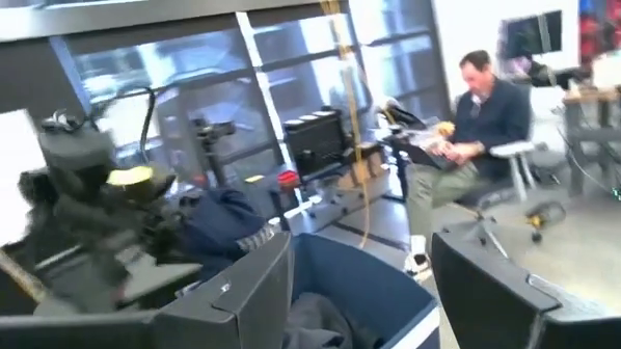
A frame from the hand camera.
Check whether the navy cloth @ (215,250) sits less than 30 inches away from the jaw tips. Yes or no?
Answer:
Yes.
